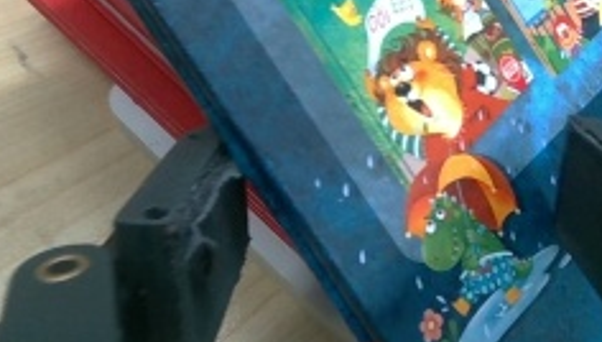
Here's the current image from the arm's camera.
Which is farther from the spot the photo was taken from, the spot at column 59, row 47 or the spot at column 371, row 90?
spot at column 59, row 47

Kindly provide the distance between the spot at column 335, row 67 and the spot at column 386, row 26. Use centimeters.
1.2

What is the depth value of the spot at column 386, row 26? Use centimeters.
8.7

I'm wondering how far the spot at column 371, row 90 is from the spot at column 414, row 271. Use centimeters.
2.8

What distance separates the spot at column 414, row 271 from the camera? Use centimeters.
8.3

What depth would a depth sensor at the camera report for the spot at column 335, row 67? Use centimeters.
8.3

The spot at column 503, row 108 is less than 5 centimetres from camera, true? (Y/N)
N

